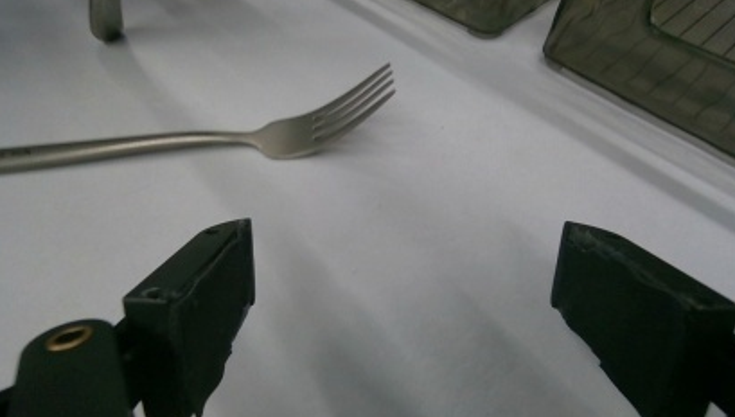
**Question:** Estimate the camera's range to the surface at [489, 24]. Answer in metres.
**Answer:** 0.194 m

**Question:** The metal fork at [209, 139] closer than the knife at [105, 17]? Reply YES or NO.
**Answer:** YES

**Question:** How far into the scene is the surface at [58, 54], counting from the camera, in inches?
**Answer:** 8.3 in

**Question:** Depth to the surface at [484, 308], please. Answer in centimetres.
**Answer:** 12.2 cm

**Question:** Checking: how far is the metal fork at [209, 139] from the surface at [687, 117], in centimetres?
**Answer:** 19.2 cm

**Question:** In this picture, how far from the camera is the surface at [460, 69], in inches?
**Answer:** 7.4 in

